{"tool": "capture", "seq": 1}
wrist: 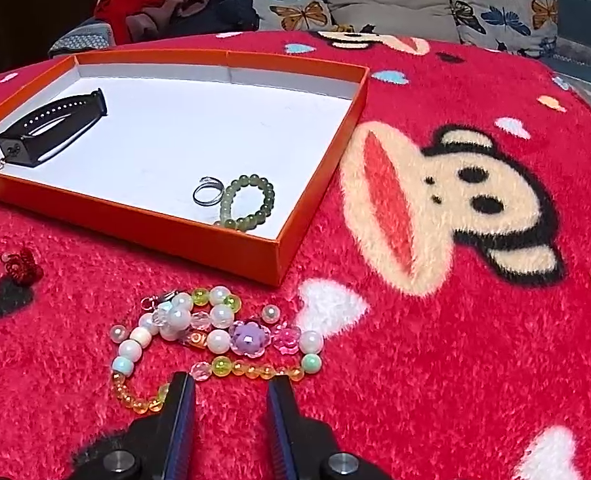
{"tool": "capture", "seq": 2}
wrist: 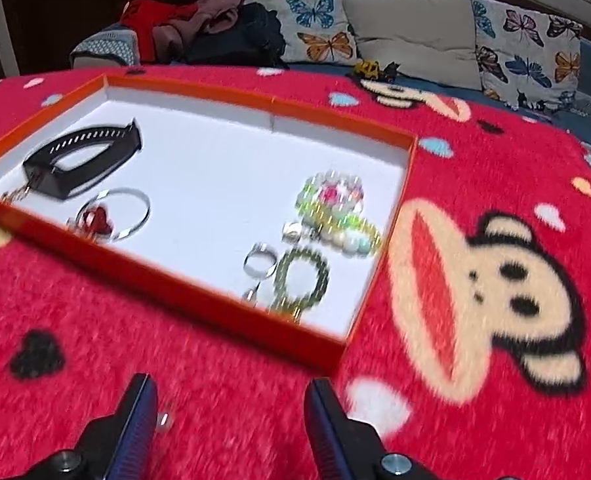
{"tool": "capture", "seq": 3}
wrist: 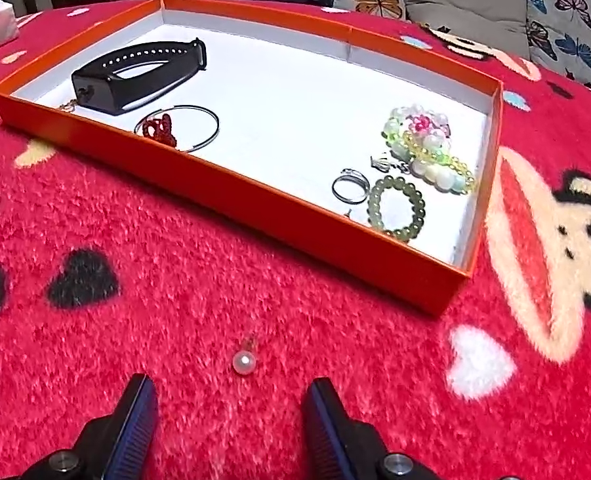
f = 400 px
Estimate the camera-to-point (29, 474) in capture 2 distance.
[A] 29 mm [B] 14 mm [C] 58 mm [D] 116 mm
[C] 58 mm
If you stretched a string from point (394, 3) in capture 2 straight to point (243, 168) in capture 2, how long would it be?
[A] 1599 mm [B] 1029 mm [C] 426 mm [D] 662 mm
[A] 1599 mm
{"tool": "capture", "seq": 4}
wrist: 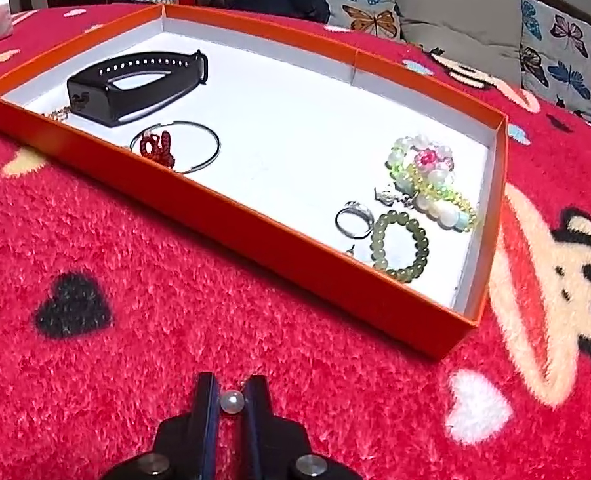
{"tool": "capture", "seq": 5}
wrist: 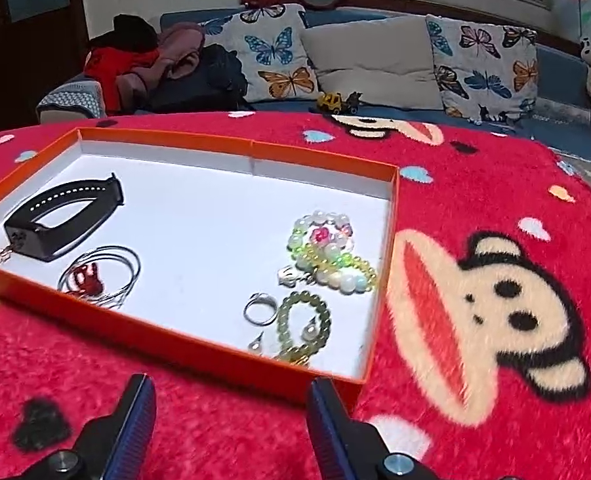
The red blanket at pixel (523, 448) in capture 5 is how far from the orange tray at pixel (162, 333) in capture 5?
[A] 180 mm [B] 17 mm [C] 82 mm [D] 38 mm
[A] 180 mm
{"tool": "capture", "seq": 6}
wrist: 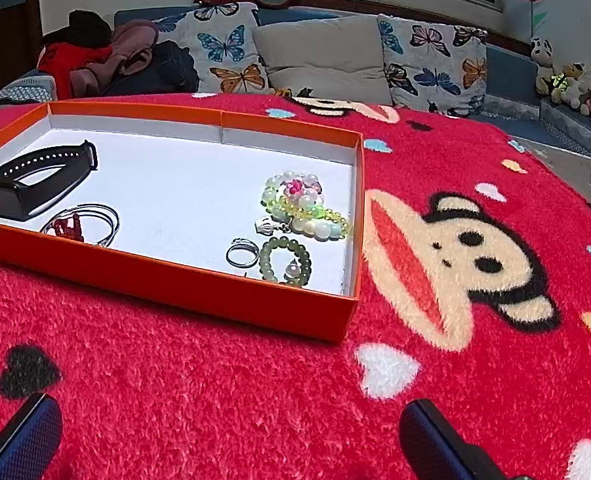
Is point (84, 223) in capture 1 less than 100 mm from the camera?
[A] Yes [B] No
[B] No
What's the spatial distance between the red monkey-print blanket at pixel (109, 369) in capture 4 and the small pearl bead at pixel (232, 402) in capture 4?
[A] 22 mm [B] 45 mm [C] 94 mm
[B] 45 mm
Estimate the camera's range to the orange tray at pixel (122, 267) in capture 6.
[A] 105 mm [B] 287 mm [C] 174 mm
[C] 174 mm
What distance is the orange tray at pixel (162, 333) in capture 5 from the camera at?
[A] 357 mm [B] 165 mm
[B] 165 mm
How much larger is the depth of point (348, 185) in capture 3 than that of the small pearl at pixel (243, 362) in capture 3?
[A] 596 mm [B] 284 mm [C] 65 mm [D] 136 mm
[C] 65 mm
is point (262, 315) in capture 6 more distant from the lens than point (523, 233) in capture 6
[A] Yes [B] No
[B] No
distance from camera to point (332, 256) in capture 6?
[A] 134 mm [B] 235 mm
[B] 235 mm
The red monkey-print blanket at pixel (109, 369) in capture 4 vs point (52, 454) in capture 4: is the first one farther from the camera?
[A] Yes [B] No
[A] Yes
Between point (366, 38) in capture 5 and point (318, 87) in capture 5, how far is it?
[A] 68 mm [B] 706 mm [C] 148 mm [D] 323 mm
[D] 323 mm
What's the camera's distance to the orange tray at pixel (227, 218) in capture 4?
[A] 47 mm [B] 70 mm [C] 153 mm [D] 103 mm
[C] 153 mm
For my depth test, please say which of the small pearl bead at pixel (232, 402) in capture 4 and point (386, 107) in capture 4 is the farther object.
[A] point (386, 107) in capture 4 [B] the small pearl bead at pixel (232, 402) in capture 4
[A] point (386, 107) in capture 4
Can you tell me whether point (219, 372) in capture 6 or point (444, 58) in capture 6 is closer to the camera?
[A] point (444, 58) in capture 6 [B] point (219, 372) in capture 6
[B] point (219, 372) in capture 6
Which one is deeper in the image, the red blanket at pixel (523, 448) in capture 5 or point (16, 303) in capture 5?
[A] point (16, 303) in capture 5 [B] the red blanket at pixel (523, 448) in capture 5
[A] point (16, 303) in capture 5
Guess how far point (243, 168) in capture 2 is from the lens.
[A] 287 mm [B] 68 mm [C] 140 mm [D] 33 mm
[A] 287 mm
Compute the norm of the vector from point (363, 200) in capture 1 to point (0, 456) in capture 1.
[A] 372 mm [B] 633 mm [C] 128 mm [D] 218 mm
[D] 218 mm
